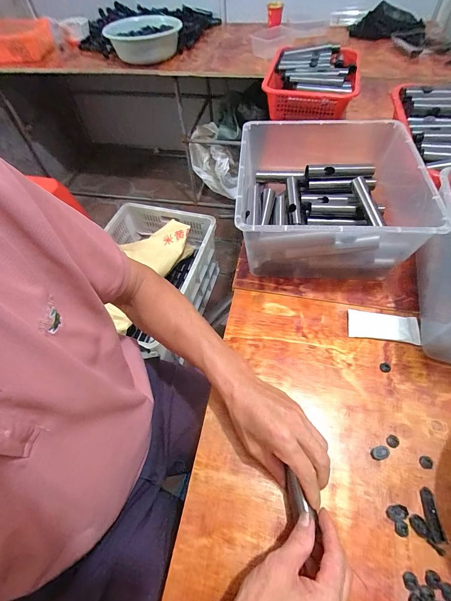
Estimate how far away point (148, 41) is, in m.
1.129
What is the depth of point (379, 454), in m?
0.364
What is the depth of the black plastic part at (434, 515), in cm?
32.8
